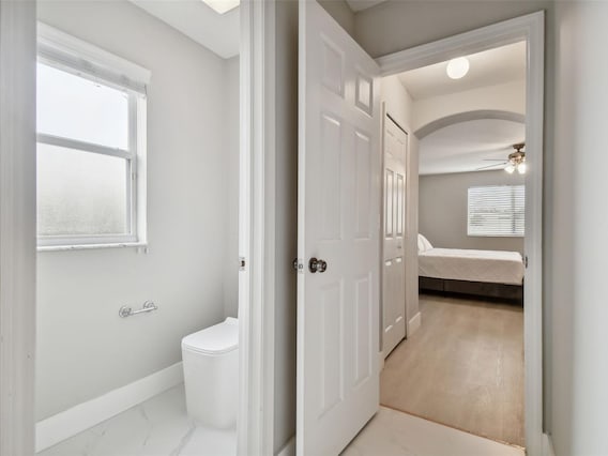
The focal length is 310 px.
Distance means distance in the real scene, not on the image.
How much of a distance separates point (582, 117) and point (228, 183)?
2.24 meters

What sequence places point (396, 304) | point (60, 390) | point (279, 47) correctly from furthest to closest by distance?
point (396, 304) → point (60, 390) → point (279, 47)

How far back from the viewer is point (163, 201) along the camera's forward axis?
2.13m

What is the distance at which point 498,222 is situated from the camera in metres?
7.34

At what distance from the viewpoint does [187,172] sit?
2.29 meters

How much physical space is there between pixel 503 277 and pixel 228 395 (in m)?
4.51

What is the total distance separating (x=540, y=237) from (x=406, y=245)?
169 centimetres

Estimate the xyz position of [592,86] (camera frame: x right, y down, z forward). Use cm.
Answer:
(79, -39, 83)

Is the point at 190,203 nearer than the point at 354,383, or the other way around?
the point at 354,383

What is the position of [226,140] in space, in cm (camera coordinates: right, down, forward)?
(-65, -73, 259)

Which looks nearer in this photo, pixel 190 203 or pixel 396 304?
pixel 190 203

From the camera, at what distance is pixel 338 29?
1.47 meters

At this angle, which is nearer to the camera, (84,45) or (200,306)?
(84,45)

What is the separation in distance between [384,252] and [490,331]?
195cm

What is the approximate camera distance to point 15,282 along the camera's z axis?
66 centimetres

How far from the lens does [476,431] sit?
172 cm

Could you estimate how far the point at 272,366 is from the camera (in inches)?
52.4

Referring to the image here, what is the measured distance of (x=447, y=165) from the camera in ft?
23.1

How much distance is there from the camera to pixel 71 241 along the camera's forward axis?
1707mm

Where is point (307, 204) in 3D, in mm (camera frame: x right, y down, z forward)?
(16, -95, 1274)

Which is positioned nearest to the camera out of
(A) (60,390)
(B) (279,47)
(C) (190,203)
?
(B) (279,47)

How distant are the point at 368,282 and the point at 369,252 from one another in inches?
6.8

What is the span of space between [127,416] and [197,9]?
99.9 inches
